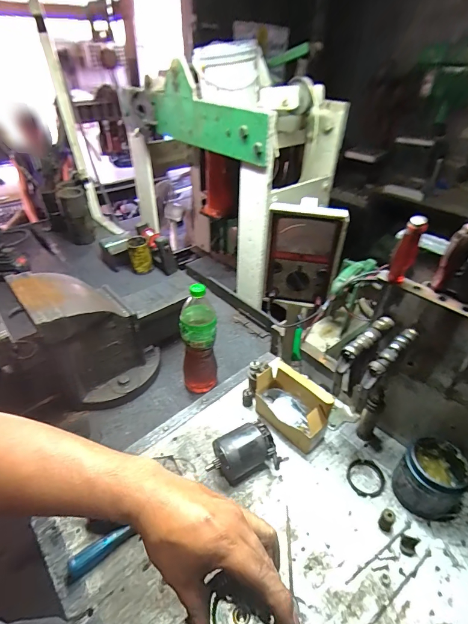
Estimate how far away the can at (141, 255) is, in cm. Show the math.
Edges: (136, 236), (144, 274)
True span ≈ 13.6 cm
Span in the image = √((144 − 136)² + (274 − 236)²) = 39 px
Focal length ≈ 340 px
Distance = focal length × true span ÷ span in the image = 340 × 13.6 ÷ 39 = 118.6 cm
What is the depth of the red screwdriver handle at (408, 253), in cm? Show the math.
Edges: (420, 215), (393, 284)
True span ≈ 9.8 cm
Span in the image = √((420 − 393)² + (284 − 215)²) = 74 px
Distance = focal length × true span ÷ span in the image = 340 × 9.8 ÷ 74 = 45.0 cm
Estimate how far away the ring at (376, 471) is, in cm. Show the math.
Edges: (365, 459), (365, 497)
True span ≈ 7.0 cm
Span in the image = 497 − 459 = 38 px
Distance = focal length × true span ÷ span in the image = 340 × 7.0 ÷ 38 = 62.6 cm
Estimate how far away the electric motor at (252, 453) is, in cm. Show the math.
Edges: (213, 467), (273, 438)
True span ≈ 11.9 cm
Span in the image = √((273 − 213)² + (467 − 438)²) = 67 px
Distance = focal length × true span ÷ span in the image = 340 × 11.9 ÷ 67 = 60.4 cm
